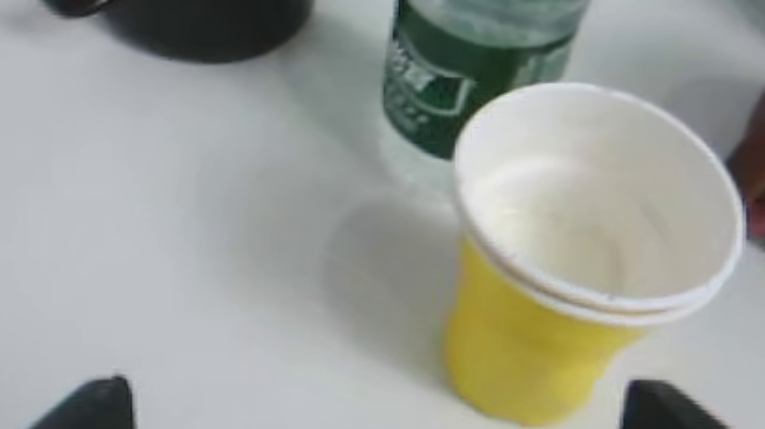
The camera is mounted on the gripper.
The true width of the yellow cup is 2.5 inches.
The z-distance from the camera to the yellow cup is 10.2 inches.
